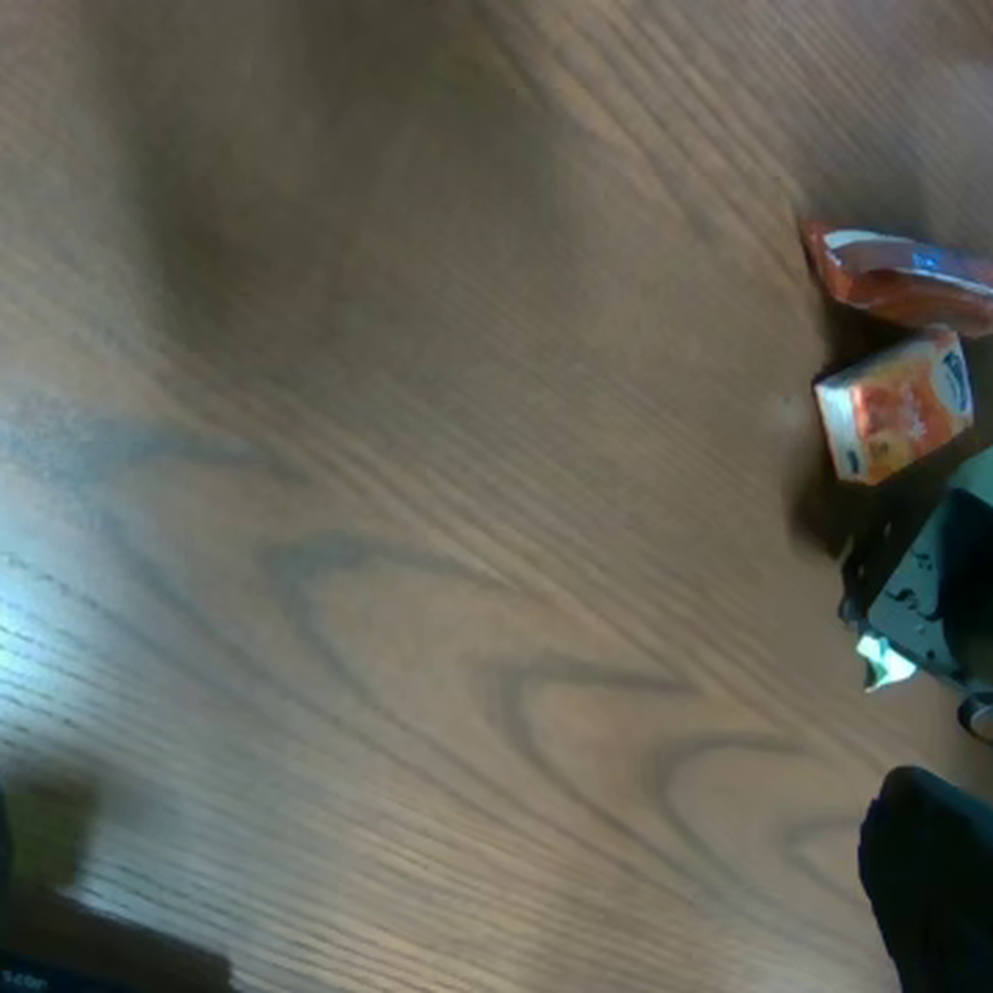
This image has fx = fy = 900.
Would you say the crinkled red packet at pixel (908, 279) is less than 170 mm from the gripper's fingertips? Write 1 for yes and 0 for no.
0
